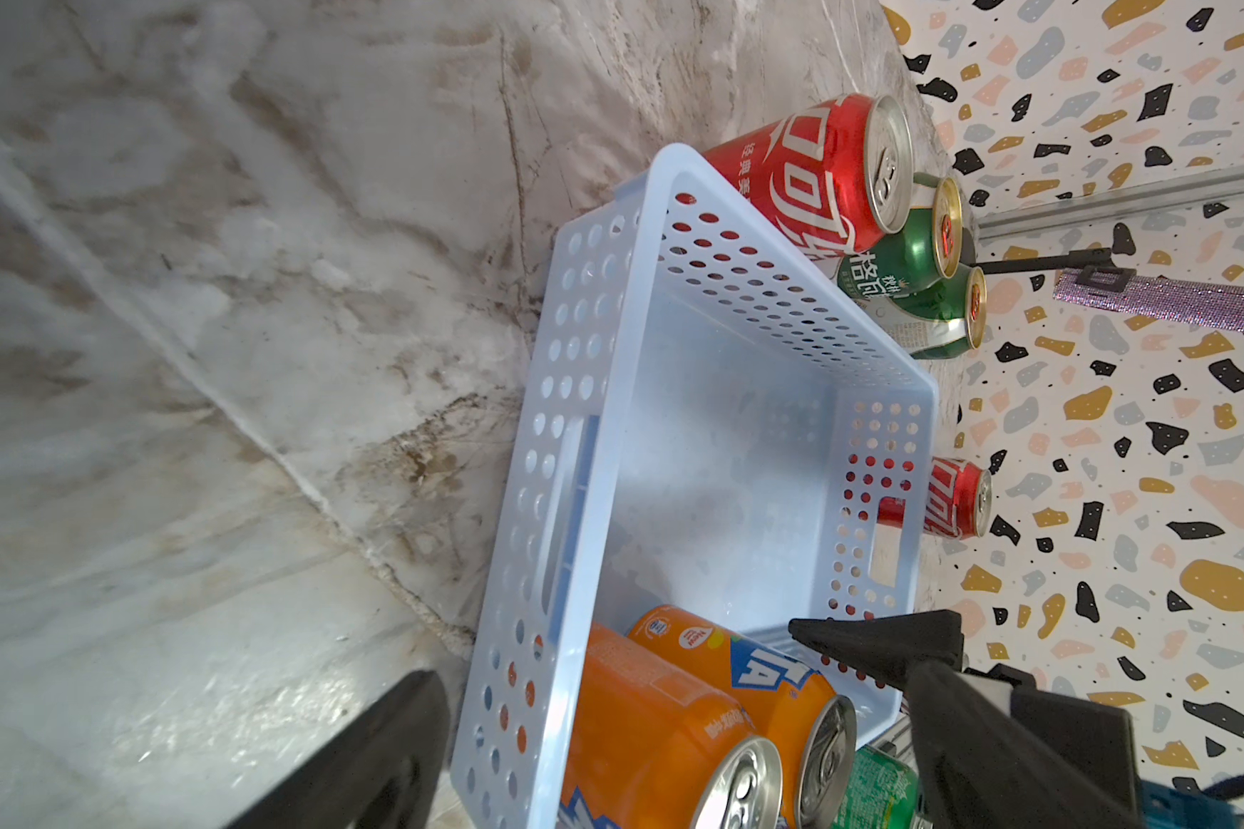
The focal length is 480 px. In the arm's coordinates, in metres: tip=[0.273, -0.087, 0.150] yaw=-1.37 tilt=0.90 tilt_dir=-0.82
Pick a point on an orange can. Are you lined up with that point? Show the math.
Orange can: pixel (805, 717)
Where the gripper would land if lowered vertically: (418, 545)
Gap right in the image ~ 0.107 m
Gap up in the image ~ -0.069 m
Image right, in the arm's axes = (cos(yaw), sin(yaw)) = (cos(-1.37), sin(-1.37)) = (0.199, -0.980)
Image up, in the arm's axes = (-sin(yaw), cos(yaw)) = (0.980, 0.199)
Move = gap right * image right + gap up * image up = 0.107 * (0.199, -0.980) + (-0.069) * (0.980, 0.199) = (-0.046, -0.119) m
Goal = tip + move = (0.273, -0.087) + (-0.046, -0.119) = (0.227, -0.206) m
Distance to move = sqrt((-0.046)**2 + (-0.119)**2) = 0.128 m
Lined up (within 0.02 m)? 0.128 >= 0.02, so no
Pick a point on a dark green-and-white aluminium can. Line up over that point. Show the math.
Dark green-and-white aluminium can: pixel (934, 322)
Where the gripper would land if lowered vertically: (418, 545)
Gap right in the image ~ 0.295 m
Gap up in the image ~ 0.100 m
Image right, in the arm's axes = (cos(yaw), sin(yaw)) = (cos(-1.37), sin(-1.37)) = (0.199, -0.980)
Image up, in the arm's axes = (-sin(yaw), cos(yaw)) = (0.980, 0.199)
Move = gap right * image right + gap up * image up = 0.295 * (0.199, -0.980) + 0.100 * (0.980, 0.199) = (0.157, -0.269) m
Goal = tip + move = (0.273, -0.087) + (0.157, -0.269) = (0.430, -0.356) m
Distance to move = sqrt(0.157**2 + (-0.269)**2) = 0.311 m
Already lined up (within 0.02 m)? 0.311 >= 0.02, so no
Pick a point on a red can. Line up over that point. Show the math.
Red can: pixel (820, 167)
Where the gripper would land if lowered vertically: (418, 545)
Gap right in the image ~ 0.128 m
Gap up in the image ~ 0.145 m
Image right, in the arm's axes = (cos(yaw), sin(yaw)) = (cos(-1.37), sin(-1.37)) = (0.199, -0.980)
Image up, in the arm's axes = (-sin(yaw), cos(yaw)) = (0.980, 0.199)
Move = gap right * image right + gap up * image up = 0.128 * (0.199, -0.980) + 0.145 * (0.980, 0.199) = (0.168, -0.097) m
Goal = tip + move = (0.273, -0.087) + (0.168, -0.097) = (0.441, -0.184) m
Distance to move = sqrt(0.168**2 + (-0.097)**2) = 0.194 m
Already lined up (within 0.02 m)? 0.194 >= 0.02, so no
